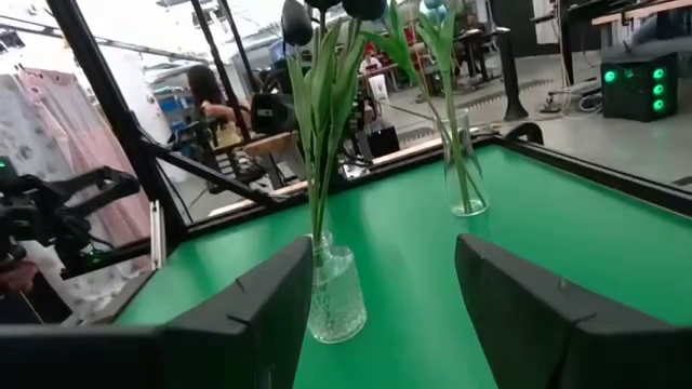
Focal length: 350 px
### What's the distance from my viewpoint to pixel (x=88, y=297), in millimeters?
Looks like 2703mm.

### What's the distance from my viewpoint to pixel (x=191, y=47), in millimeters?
Looks like 5092mm.

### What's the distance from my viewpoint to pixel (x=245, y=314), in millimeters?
Looks like 60mm.

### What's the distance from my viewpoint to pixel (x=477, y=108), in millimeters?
Looks like 4791mm.

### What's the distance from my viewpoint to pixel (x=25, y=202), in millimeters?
Looks like 725mm.

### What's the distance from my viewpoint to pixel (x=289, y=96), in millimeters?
Looks like 560mm.

